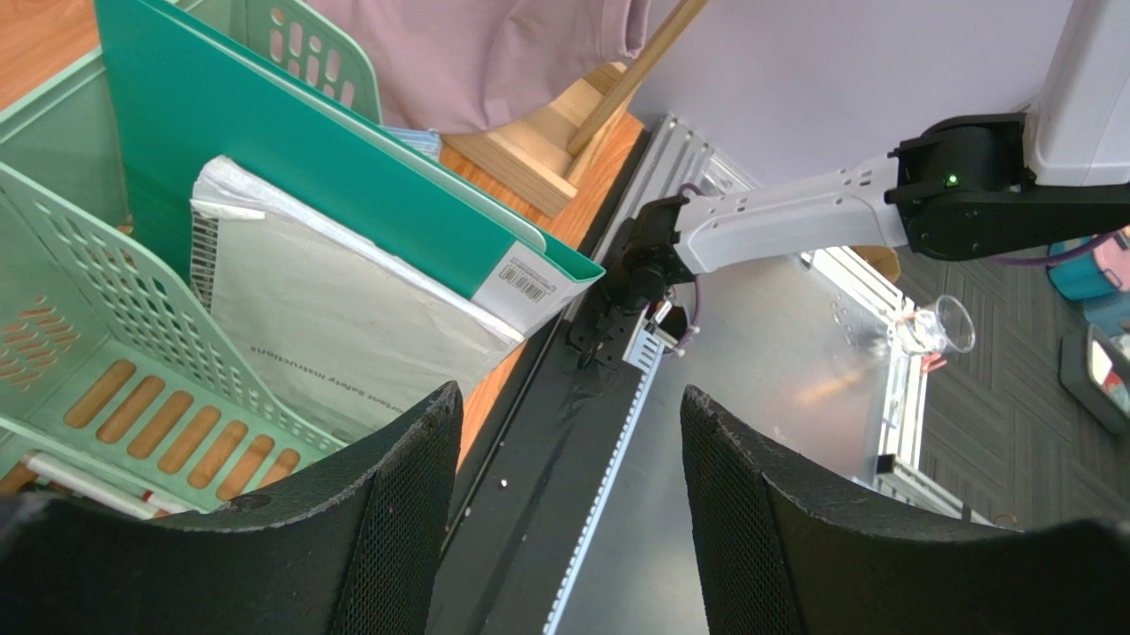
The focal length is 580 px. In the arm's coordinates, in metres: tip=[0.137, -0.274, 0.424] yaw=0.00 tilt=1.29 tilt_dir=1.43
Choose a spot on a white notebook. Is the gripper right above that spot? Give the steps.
White notebook: at (355, 333)
Where the gripper would land: (363, 504)
Gap right in the image ≈ -0.040 m
Gap up in the image ≈ 0.090 m
Image right, in the arm's axes = (cos(yaw), sin(yaw)) = (cos(0.00), sin(0.00)) = (1.000, 0.000)
Image up, in the arm's axes = (-sin(yaw), cos(yaw)) = (0.000, 1.000)
Move = gap right × image right + gap up × image up = -0.040 × (1.000, 0.000) + 0.090 × (0.000, 1.000) = (-0.040, 0.090) m
New position = tip + move = (0.137, -0.274) + (-0.040, 0.090) = (0.097, -0.184) m
Length of the move = √((-0.040)² + 0.090²) = 0.098 m
Lined up (within 0.02 m)? 0.098 ≥ 0.02, so no
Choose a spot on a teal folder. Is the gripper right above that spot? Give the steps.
Teal folder: at (206, 107)
Where the gripper would land: (363, 504)
Gap right in the image ≈ -0.128 m
Gap up in the image ≈ 0.153 m
Image right, in the arm's axes = (cos(yaw), sin(yaw)) = (cos(0.00), sin(0.00)) = (1.000, 0.000)
Image up, in the arm's axes = (-sin(yaw), cos(yaw)) = (0.000, 1.000)
Move = gap right × image right + gap up × image up = -0.128 × (1.000, 0.000) + 0.153 × (0.000, 1.000) = (-0.128, 0.153) m
New position = tip + move = (0.137, -0.274) + (-0.128, 0.153) = (0.009, -0.121) m
Length of the move = √((-0.128)² + 0.153²) = 0.199 m
Lined up (within 0.02 m)? 0.199 ≥ 0.02, so no
